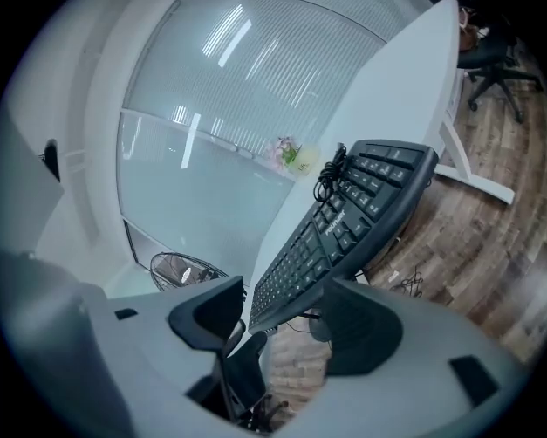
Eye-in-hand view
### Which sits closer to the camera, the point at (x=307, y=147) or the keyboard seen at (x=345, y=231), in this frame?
the keyboard seen at (x=345, y=231)

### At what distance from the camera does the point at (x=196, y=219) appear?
891 mm

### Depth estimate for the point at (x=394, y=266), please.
627 mm

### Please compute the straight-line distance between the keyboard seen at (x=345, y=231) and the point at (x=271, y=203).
673 mm

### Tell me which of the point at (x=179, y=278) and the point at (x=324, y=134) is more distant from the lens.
the point at (x=179, y=278)

